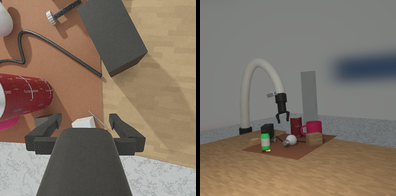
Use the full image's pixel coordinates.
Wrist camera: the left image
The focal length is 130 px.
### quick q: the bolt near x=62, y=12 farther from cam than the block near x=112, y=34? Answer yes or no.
Yes

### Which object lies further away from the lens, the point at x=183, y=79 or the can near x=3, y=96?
The point at x=183, y=79

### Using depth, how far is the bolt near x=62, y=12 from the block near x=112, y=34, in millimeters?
133 mm

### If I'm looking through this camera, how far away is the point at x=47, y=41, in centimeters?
23.7 cm

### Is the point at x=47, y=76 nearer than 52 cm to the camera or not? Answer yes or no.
Yes

